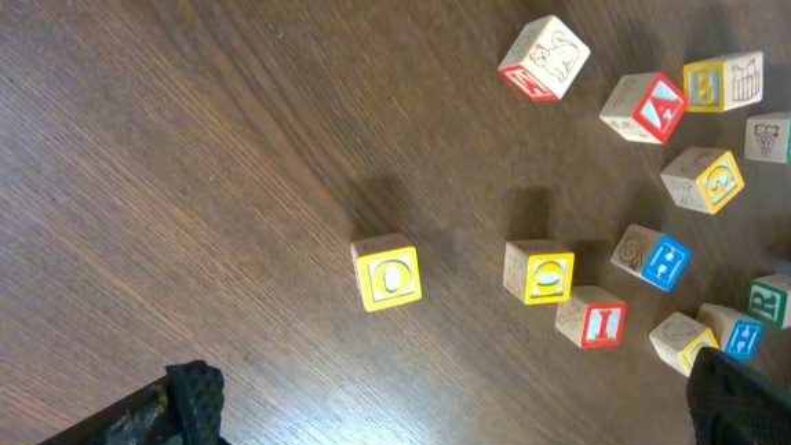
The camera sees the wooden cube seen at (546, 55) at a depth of 228 millimetres.
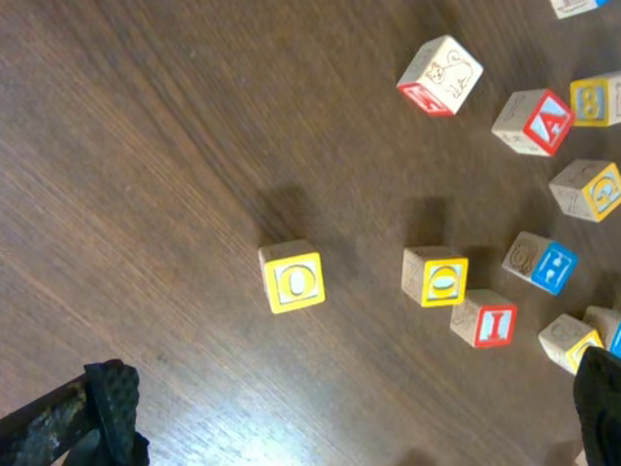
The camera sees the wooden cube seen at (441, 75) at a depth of 228 millimetres.
